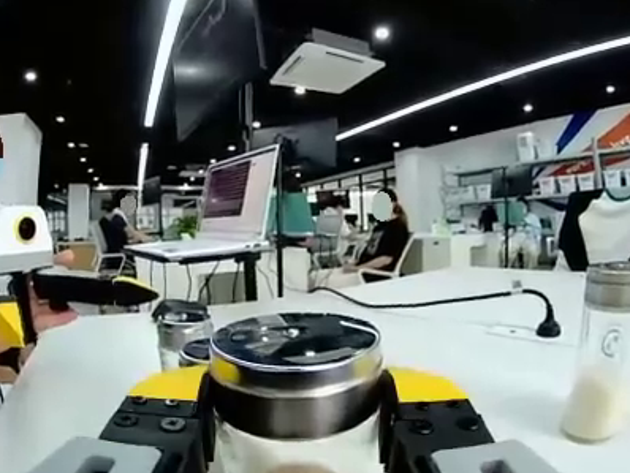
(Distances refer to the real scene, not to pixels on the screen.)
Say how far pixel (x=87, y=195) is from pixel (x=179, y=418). 6.39 metres
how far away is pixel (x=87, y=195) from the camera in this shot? 4.97 metres
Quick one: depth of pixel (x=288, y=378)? 0.08 metres
